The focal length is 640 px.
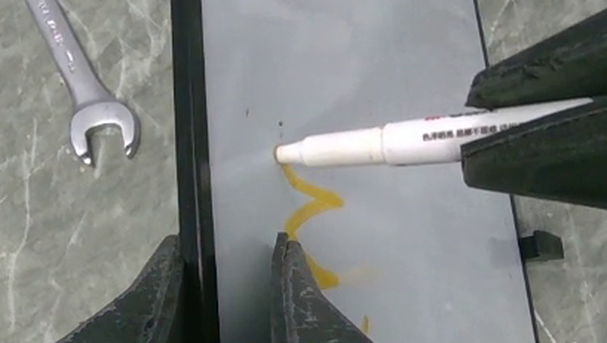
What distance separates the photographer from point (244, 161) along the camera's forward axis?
0.469ft

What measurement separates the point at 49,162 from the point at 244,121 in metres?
0.289

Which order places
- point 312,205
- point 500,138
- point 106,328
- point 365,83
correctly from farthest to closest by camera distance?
point 365,83 → point 312,205 → point 500,138 → point 106,328

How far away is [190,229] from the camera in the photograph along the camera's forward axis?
0.410ft

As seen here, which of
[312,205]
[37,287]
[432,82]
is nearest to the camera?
[312,205]

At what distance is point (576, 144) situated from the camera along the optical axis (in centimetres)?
10.9

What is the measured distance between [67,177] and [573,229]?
318 mm

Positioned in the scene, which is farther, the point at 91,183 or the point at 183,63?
the point at 91,183

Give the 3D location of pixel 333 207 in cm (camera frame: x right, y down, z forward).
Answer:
(0.8, 1.0, 17.8)

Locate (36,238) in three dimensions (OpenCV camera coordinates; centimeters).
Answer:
(-16.4, 4.1, 38.3)

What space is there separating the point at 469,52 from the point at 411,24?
0.100 m

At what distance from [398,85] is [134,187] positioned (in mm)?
209

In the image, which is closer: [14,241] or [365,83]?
[365,83]

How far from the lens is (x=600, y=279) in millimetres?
400

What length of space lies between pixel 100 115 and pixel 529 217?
0.909ft

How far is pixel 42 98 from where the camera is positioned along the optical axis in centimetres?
40.6

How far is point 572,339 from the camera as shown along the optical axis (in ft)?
1.276

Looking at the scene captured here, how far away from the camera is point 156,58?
41.9 centimetres

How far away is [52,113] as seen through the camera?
1.325 feet

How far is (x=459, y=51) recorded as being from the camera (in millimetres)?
348

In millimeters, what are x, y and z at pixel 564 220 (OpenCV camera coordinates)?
(162, 31, 409)

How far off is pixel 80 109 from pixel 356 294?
0.282 m
